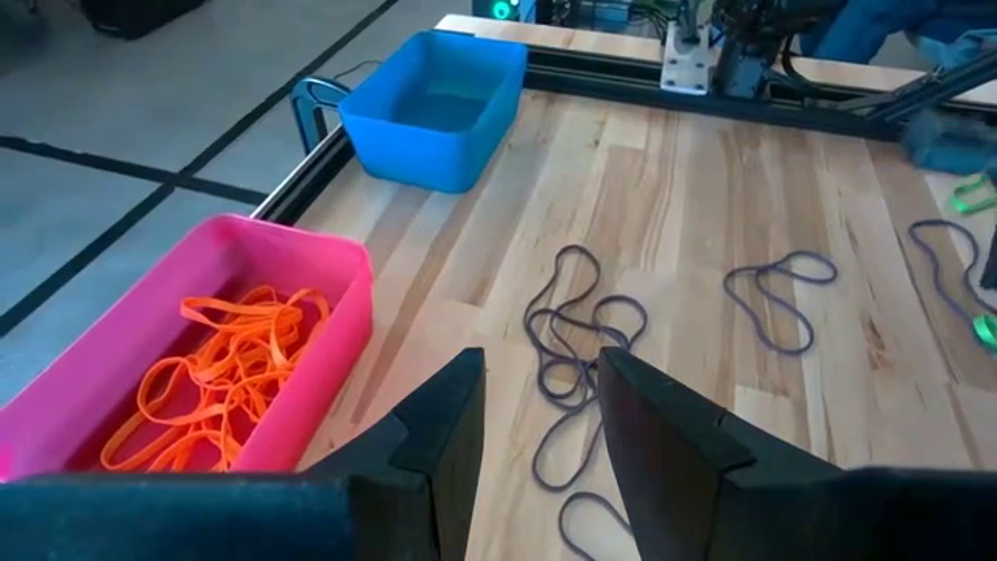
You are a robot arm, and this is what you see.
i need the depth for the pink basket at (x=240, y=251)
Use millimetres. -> 356
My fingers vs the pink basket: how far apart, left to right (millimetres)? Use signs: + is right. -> -196
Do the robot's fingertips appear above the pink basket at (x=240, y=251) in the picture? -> no
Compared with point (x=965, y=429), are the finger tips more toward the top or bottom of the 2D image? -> top
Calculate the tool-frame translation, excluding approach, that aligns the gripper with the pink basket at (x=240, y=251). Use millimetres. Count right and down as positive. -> -196, 44
